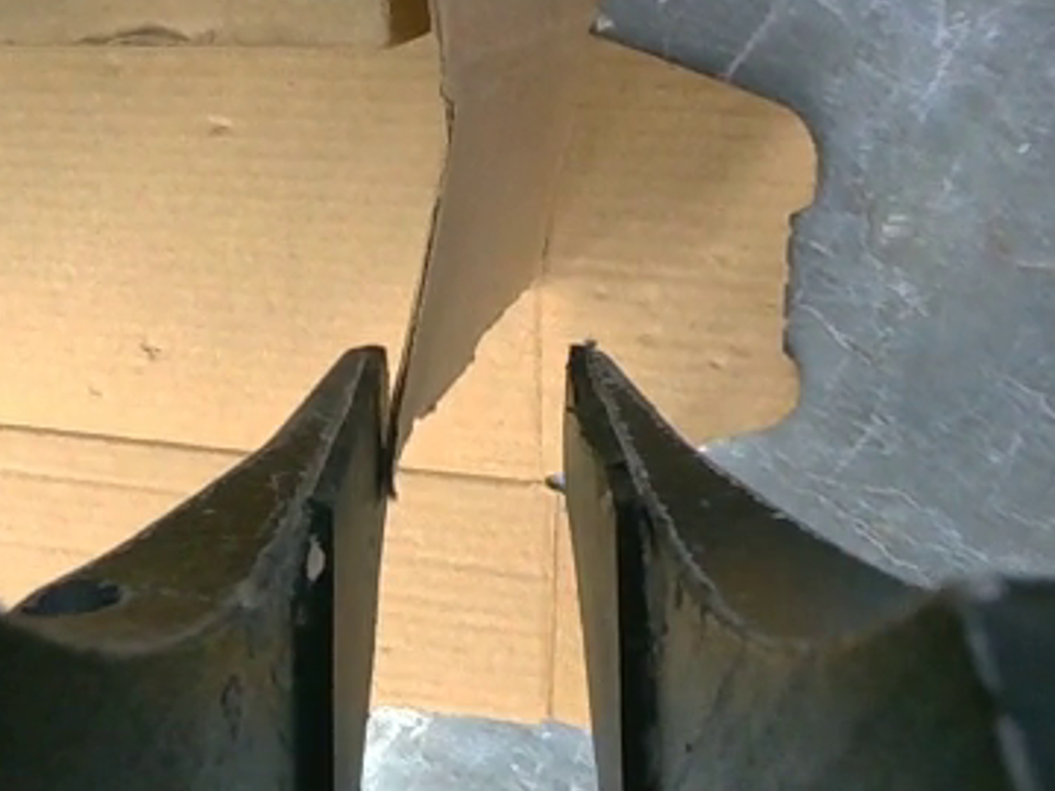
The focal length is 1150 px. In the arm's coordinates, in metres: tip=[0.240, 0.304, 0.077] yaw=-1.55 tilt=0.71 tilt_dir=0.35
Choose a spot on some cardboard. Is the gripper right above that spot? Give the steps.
Cardboard: pixel (68, 224)
Going straight down, the gripper lands at: (569, 265)
Offset right in the picture ~ -0.105 m
Offset up in the picture ~ 0.003 m
Picture right, in the arm's axes = (cos(yaw), sin(yaw)) = (cos(-1.55), sin(-1.55)) = (0.021, -1.000)
Picture up, in the arm's axes = (-sin(yaw), cos(yaw)) = (1.000, 0.021)
Move = offset right * picture right + offset up * picture up = -0.105 * (0.021, -1.000) + 0.003 * (1.000, 0.021) = (0.001, 0.105) m
New position = tip + move = (0.240, 0.304) + (0.001, 0.105) = (0.241, 0.409) m
Distance to move = sqrt(0.001**2 + 0.105**2) = 0.105 m
Lined up (within 0.02 m)? 0.105 >= 0.02, so no
